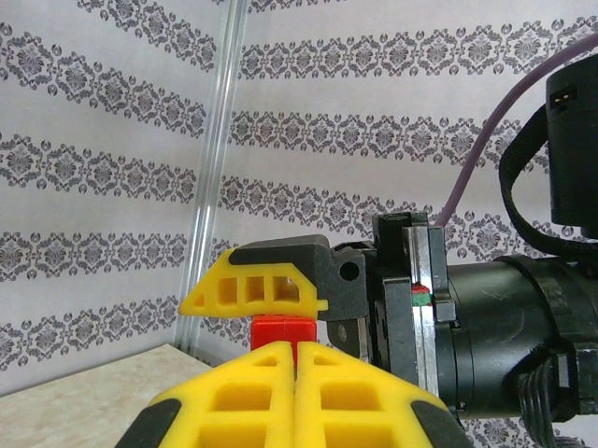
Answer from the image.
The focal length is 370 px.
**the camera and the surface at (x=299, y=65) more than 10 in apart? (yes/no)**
yes

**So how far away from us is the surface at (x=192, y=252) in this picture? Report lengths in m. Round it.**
roughly 0.78 m

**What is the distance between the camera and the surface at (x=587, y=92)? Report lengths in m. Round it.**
roughly 0.12 m

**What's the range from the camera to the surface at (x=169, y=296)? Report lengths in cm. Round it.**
roughly 77 cm

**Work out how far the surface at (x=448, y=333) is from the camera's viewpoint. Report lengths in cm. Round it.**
roughly 12 cm

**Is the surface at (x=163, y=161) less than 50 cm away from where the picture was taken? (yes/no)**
no

